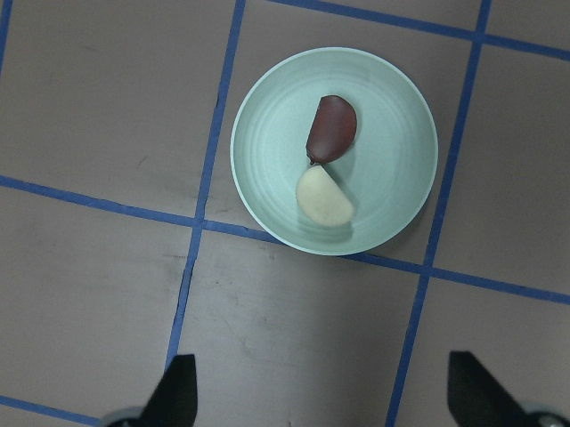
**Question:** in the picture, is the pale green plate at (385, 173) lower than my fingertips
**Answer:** no

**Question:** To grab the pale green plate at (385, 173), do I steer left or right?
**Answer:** right

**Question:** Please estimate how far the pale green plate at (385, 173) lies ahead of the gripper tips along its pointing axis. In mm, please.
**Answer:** 270

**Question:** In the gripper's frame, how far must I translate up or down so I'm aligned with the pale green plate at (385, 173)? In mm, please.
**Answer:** 71 up

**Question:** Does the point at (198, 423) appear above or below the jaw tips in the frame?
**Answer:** below

